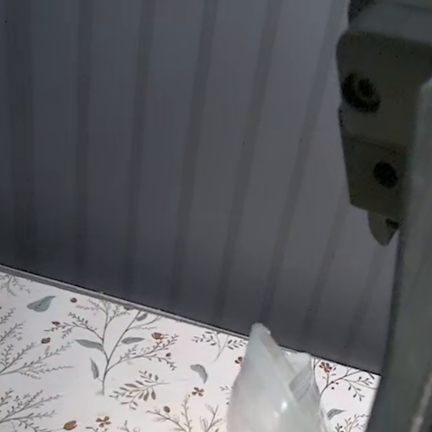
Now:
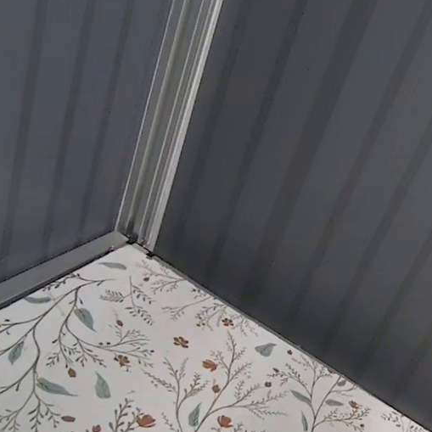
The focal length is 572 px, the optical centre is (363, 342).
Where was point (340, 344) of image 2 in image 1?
[142, 277]
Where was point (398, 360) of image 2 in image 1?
[207, 277]
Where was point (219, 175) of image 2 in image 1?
out of view
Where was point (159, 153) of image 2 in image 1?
out of view
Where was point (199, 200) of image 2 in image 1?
out of view
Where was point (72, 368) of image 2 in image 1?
out of view
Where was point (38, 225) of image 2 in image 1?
out of view
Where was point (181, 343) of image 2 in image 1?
out of view
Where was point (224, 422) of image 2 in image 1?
out of view
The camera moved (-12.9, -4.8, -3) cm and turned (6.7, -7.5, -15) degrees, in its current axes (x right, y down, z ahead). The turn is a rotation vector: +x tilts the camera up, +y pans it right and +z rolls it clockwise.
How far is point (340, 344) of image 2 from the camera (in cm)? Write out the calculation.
Same point in image 1: (142, 277)
Lens distortion: small, but non-square pixels can throw off triangulation
Depth by eye ≈ 75.9 cm
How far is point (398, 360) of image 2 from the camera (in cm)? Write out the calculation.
Same point in image 1: (207, 277)
Lens distortion: small, but non-square pixels can throw off triangulation
Depth by eye ≈ 74.5 cm
